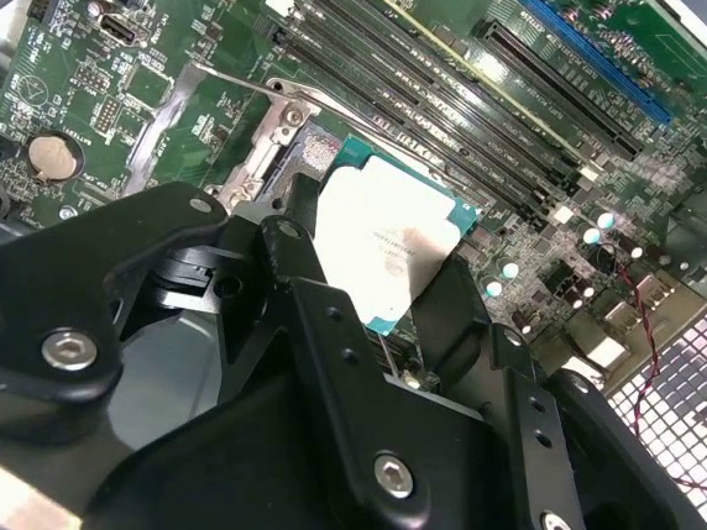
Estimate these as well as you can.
**If I'm looking through this camera, how far away is the point at (244, 113)? Give it in cm. A rough figure will do.**
about 21 cm

**Depth to the point at (56, 101), please. Give it in cm. A rough figure will do.**
about 21 cm

**Which is closer to the camera if you compare the point at (496, 484) and the point at (344, 100)?**
the point at (496, 484)

**How much more remote from the camera is the point at (587, 373) than the point at (294, 363)? Give it in cm. A rough figure will do.**
about 17 cm

